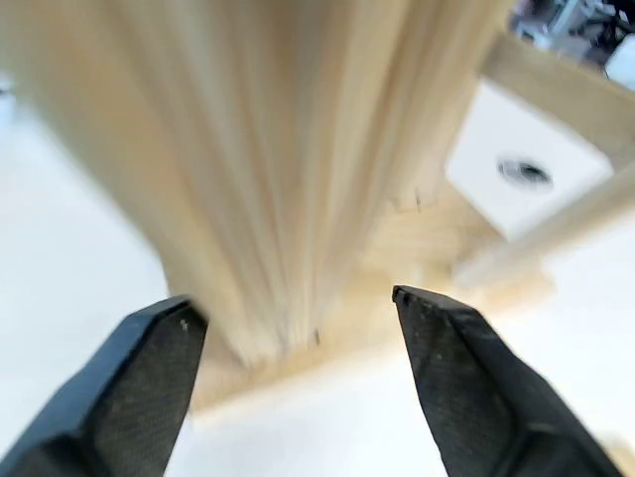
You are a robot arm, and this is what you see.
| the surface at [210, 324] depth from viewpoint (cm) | 9.0 |
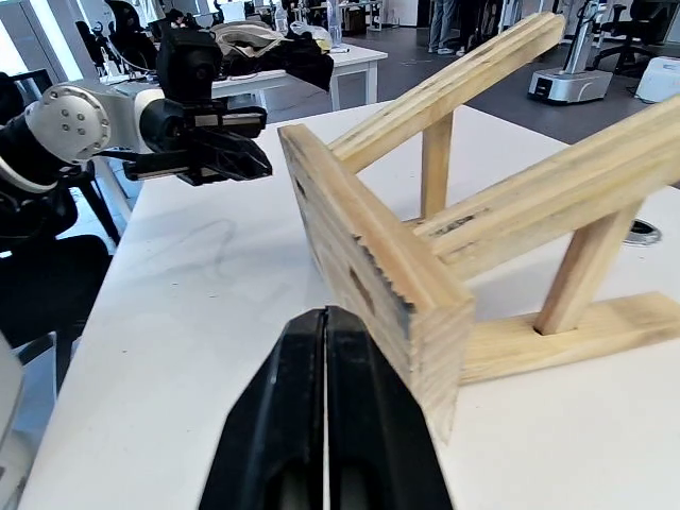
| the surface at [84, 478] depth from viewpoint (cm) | 21.9 |
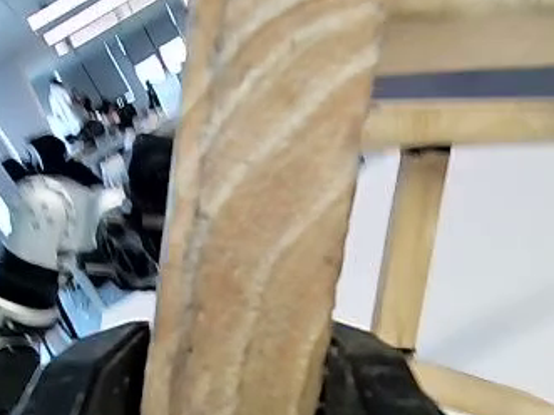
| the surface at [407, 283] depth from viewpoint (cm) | 20.1 |
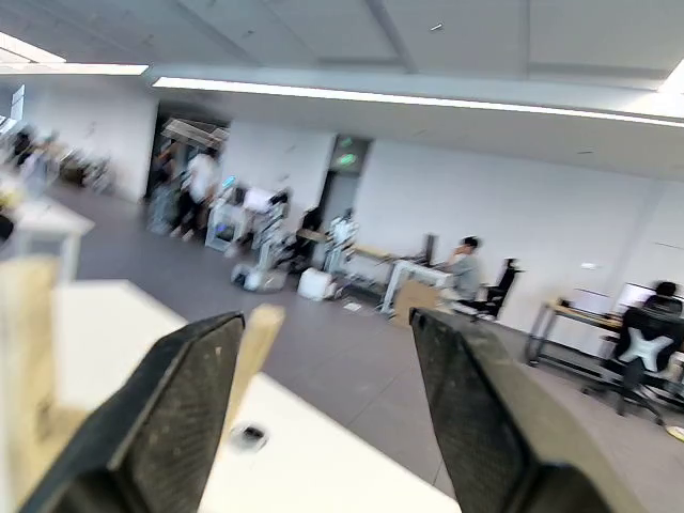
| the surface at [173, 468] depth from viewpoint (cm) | 6.2 |
